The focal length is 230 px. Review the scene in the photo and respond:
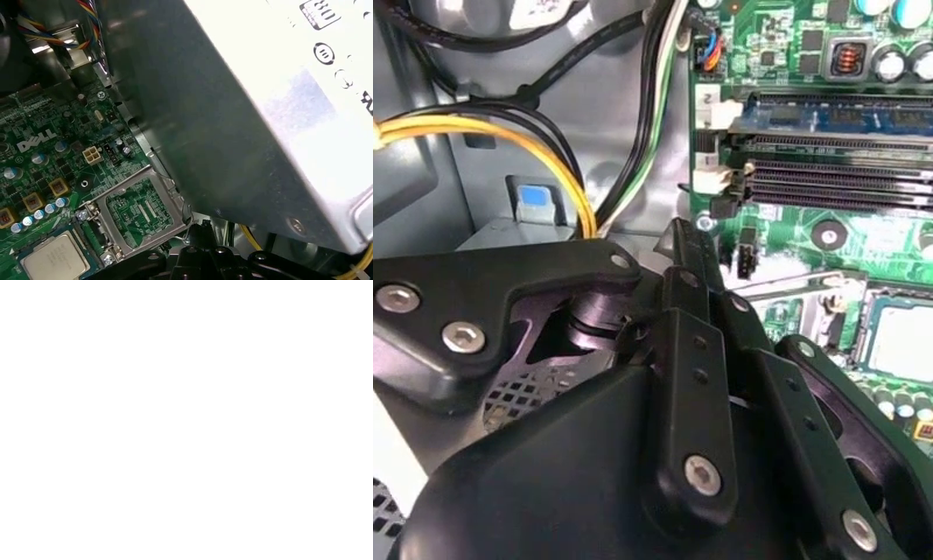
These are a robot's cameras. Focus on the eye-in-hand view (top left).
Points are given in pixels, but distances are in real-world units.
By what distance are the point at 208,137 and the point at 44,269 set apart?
0.147 meters

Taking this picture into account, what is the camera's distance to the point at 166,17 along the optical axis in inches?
2.59

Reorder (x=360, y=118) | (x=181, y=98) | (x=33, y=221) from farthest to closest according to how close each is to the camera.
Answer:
(x=33, y=221) > (x=181, y=98) > (x=360, y=118)

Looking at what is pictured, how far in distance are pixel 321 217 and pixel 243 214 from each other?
0.043 meters

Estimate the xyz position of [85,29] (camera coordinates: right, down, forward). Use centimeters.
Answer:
(-6.9, -7.8, 15.7)

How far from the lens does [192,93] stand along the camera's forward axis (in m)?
0.077

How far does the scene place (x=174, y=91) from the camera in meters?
0.089

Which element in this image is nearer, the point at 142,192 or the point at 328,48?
the point at 328,48

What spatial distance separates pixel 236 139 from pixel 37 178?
0.158 m

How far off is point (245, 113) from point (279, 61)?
0.050ft

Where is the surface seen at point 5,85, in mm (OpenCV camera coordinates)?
(-98, -31, 122)

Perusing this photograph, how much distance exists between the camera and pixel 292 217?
0.062m

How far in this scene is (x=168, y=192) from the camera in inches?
7.23

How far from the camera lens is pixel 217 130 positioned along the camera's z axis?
7.5 cm

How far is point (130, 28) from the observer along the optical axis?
9.6cm

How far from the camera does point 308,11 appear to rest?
0.202ft

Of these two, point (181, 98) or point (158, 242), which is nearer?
point (181, 98)

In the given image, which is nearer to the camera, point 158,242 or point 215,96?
point 215,96

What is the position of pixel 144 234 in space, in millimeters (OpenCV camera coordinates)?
(-32, 69, 172)

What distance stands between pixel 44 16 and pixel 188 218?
0.168m

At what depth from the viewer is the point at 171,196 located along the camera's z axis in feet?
0.601

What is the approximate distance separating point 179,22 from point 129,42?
0.053 m

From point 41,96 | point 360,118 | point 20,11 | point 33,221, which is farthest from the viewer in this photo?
point 41,96
